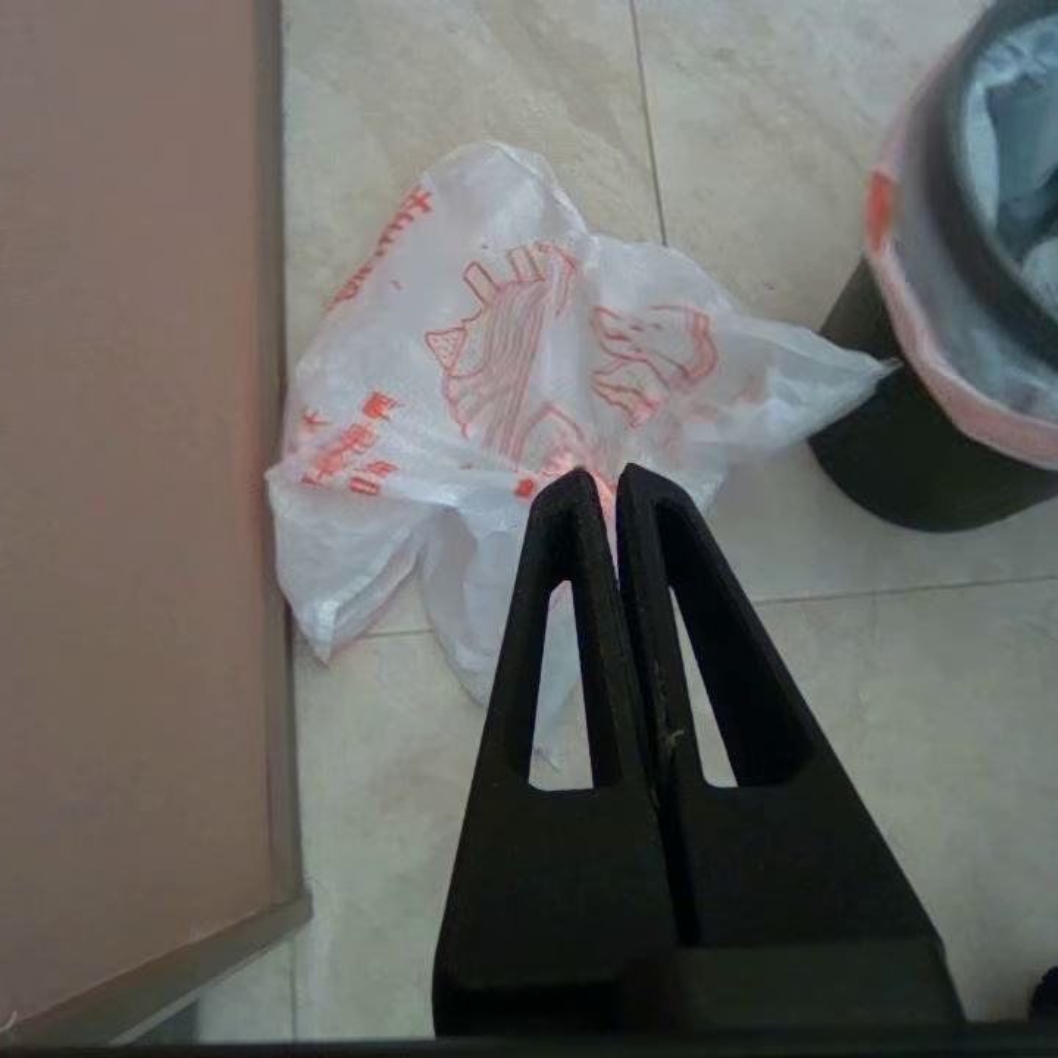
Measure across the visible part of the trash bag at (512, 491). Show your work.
Real span ≈ 30.2 cm
Opposite edges: (432, 624), (662, 246)
Span in pixels = √((662 - 432)² + (624 - 246)²) = 442 px
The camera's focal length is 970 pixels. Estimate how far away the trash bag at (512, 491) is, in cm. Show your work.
Depth = focal length · real span / span in pixels = 970 · 30.2 / 442 = 66.3 cm
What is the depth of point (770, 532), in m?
0.707
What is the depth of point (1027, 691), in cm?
68.0
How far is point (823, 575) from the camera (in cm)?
69.9
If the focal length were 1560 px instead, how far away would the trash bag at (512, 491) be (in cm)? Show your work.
Depth = focal length · real span / span in pixels = 1560 · 30.2 / 442 = 106.6 cm
